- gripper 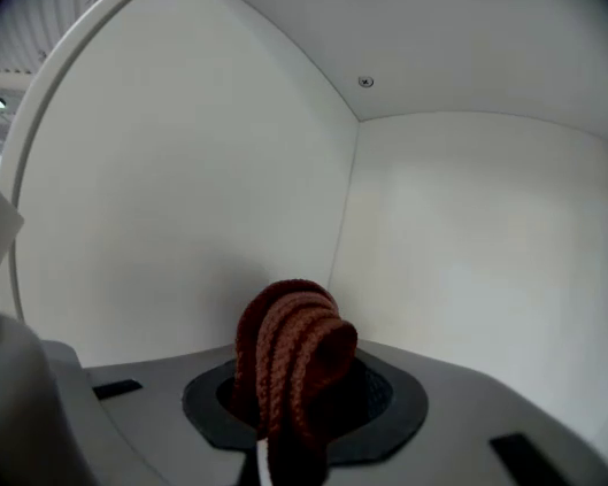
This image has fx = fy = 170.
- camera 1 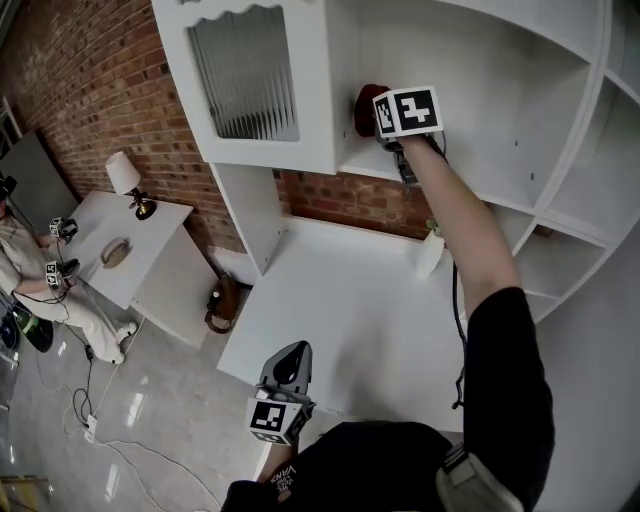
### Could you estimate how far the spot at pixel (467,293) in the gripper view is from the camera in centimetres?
11.1

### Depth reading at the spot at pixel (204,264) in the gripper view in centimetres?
9.9

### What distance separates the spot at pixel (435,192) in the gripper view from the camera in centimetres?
13.9

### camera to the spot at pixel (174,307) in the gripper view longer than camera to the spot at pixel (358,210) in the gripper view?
nope

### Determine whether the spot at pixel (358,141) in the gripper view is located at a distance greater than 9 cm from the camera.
yep

